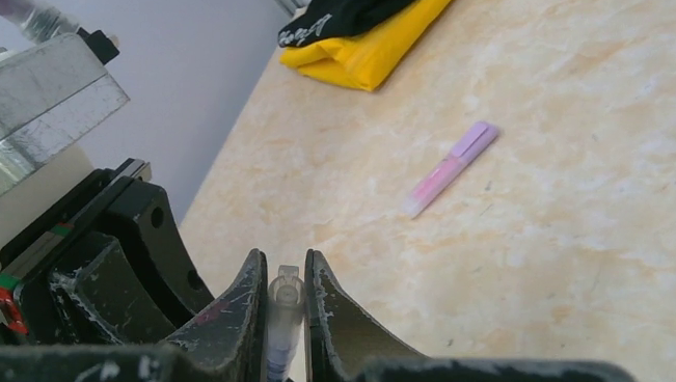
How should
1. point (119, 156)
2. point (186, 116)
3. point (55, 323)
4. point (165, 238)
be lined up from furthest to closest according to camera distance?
point (186, 116) > point (119, 156) > point (165, 238) > point (55, 323)

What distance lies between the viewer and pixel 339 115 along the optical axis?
0.618 metres

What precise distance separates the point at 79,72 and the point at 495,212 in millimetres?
357

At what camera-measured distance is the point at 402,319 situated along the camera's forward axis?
39.9cm

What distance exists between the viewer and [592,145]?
381 mm

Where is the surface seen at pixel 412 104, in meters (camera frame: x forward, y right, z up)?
(0.540, 0.087, 0.102)

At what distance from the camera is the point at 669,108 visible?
361 millimetres

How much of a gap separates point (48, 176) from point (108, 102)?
43mm

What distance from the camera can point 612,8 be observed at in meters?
0.443

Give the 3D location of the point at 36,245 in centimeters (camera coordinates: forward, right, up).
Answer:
(12.9, -9.2, -1.7)

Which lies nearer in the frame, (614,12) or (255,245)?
(614,12)

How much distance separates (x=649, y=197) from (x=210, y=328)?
35.3 centimetres

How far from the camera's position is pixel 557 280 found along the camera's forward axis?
34.2 cm

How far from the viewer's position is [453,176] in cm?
44.2

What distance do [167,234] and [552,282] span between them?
29.1 cm

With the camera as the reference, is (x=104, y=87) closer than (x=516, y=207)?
Yes

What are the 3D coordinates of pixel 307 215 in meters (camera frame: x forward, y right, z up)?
(0.548, -0.038, -0.030)

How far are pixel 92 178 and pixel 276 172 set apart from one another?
0.483m

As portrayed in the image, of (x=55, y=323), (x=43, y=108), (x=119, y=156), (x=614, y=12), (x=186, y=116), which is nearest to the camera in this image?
(x=43, y=108)

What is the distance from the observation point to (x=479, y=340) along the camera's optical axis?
35.1 centimetres

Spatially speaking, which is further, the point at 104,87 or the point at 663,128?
the point at 663,128

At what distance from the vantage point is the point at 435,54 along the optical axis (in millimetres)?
563

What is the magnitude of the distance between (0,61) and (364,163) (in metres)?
0.452
